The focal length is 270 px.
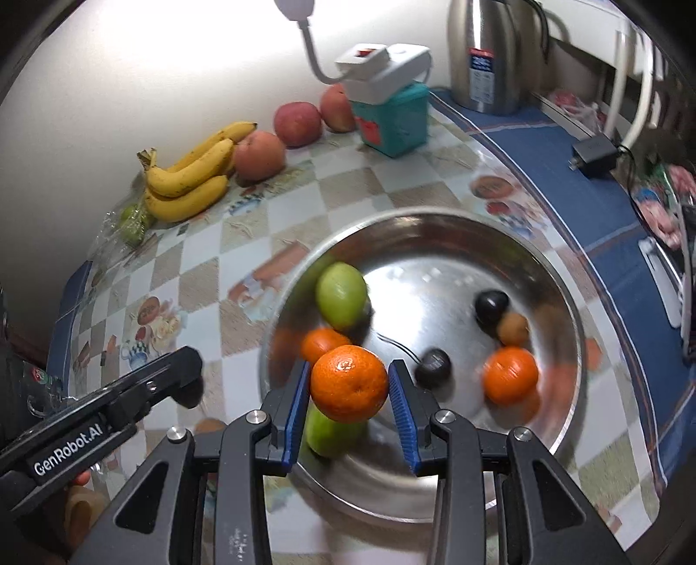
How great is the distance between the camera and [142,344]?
0.27 meters

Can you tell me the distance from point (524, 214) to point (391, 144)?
172 mm

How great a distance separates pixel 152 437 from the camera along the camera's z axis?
206 millimetres

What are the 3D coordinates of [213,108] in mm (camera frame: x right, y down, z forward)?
(-225, -323, 324)

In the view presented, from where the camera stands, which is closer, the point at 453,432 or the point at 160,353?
the point at 453,432

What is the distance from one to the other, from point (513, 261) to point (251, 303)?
0.777 ft

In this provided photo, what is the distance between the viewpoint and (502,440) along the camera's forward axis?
0.224 ft

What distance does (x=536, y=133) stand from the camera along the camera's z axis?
0.27 metres

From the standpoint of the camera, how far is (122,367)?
0.26 m

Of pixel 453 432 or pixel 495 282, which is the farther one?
pixel 495 282

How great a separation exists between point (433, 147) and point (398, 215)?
0.539ft

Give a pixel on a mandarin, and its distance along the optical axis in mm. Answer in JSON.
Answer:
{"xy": [349, 383], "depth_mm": 110}

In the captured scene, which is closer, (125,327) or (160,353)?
(160,353)

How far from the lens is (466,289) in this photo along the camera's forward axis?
203mm

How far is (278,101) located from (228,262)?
295mm

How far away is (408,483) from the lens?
148 millimetres

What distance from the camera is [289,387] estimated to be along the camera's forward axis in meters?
0.10

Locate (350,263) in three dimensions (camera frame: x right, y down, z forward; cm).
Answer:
(0.3, -3.0, 22.2)
